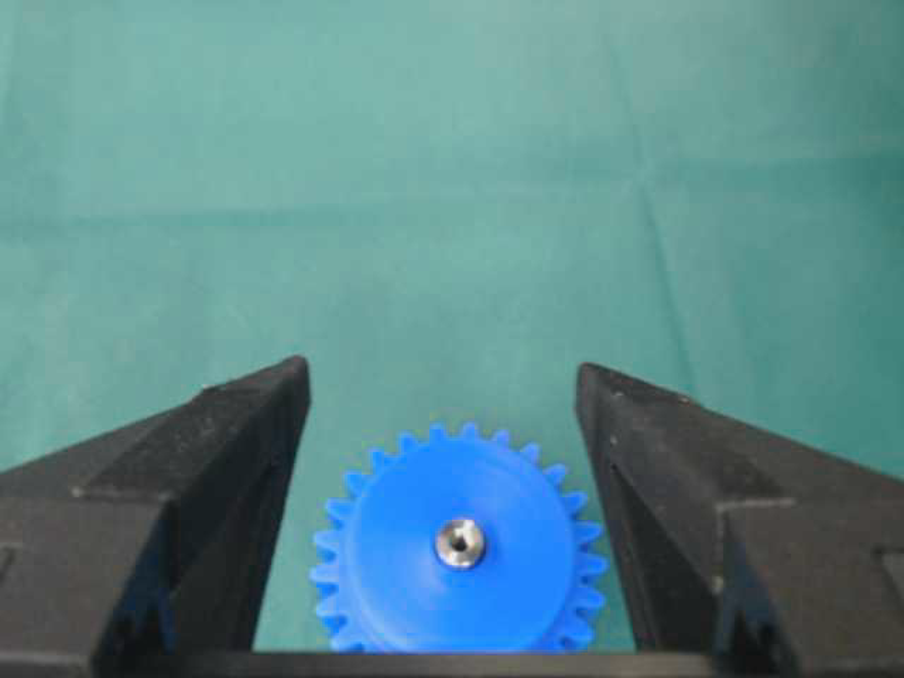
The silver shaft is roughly 12 mm across.
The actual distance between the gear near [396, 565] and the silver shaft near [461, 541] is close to 17 mm.
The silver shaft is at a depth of 232 mm.
